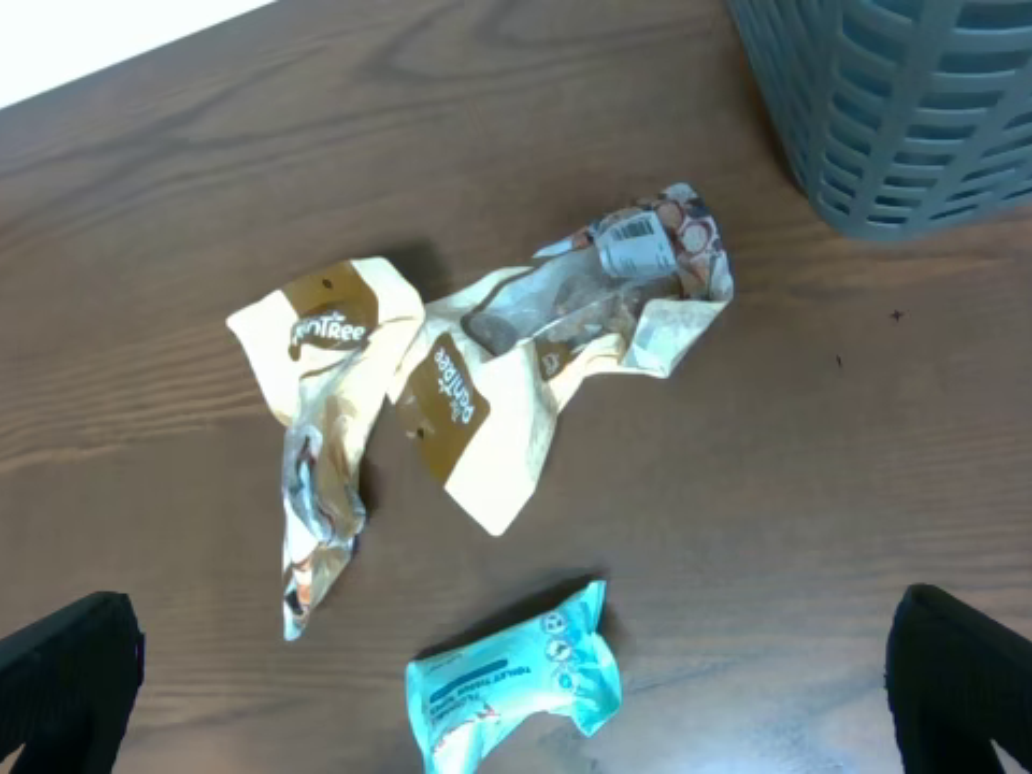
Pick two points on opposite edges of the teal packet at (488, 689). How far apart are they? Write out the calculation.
Actual size: about 11.3 cm
Opposite edges: (410, 714), (611, 652)
Size in the image = sqrt((611 - 410)^2 + (714 - 652)^2) = 210 px
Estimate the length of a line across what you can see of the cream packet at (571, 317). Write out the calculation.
Actual size: about 22.0 cm
Opposite edges: (424, 457), (697, 198)
Size in the image = sqrt((697 - 424)^2 + (457 - 198)^2) = 376 px
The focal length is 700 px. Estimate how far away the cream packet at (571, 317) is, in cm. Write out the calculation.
Depth = focal length * actual size / size in the image = 700 * 22.0 / 376 = 41.0 cm
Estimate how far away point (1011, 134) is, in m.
0.26
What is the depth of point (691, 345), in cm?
40.1
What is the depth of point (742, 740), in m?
0.35
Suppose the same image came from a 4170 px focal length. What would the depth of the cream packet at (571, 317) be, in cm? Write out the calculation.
Depth = focal length * actual size / size in the image = 4170 * 22.0 / 376 = 244.0 cm
